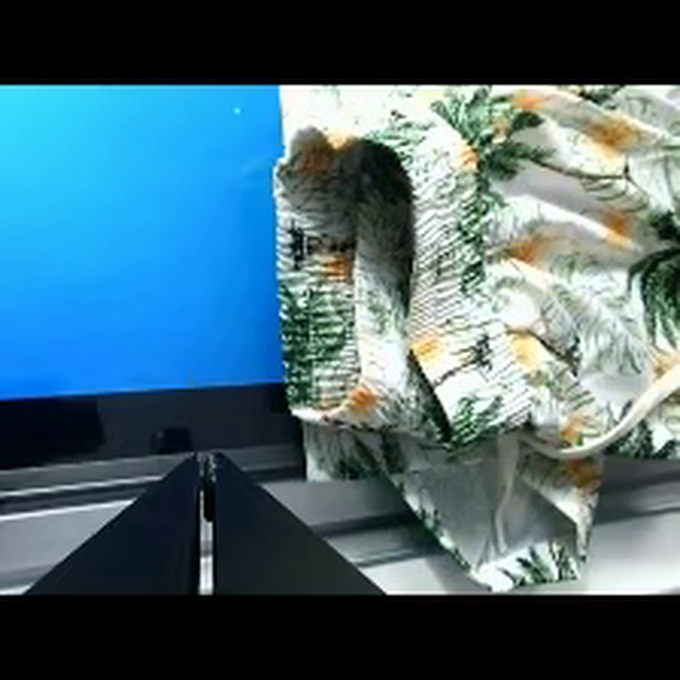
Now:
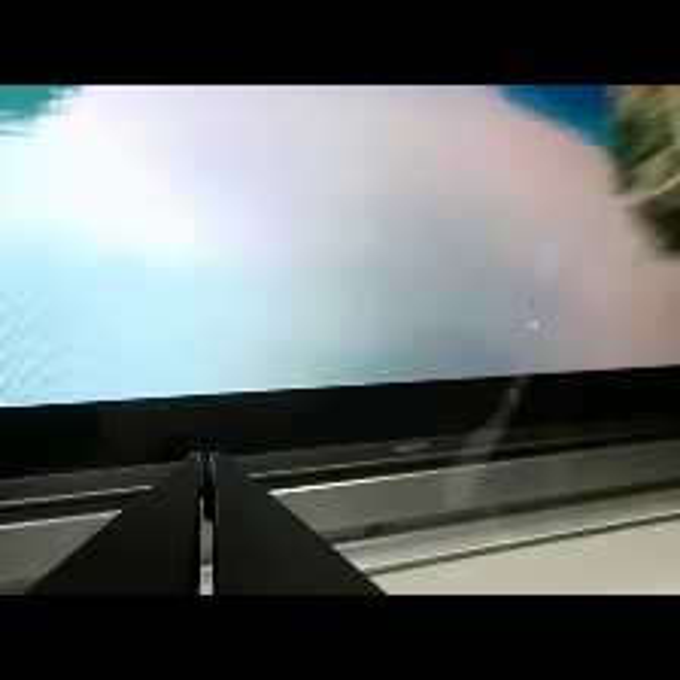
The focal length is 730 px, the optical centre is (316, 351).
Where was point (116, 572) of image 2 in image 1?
on the gripper
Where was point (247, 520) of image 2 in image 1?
on the gripper
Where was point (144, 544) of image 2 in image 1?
on the gripper
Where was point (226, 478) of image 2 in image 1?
on the gripper
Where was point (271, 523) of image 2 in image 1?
on the gripper
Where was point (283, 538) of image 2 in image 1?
on the gripper
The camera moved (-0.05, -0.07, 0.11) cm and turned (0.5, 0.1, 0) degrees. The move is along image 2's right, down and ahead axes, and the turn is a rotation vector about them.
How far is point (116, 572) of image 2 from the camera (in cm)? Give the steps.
Same point in image 1: it moves with the camera, so can't triangulate
Depth ≈ 10.4 cm
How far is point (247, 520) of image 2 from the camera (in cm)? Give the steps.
Same point in image 1: it moves with the camera, so can't triangulate
Depth ≈ 12.4 cm
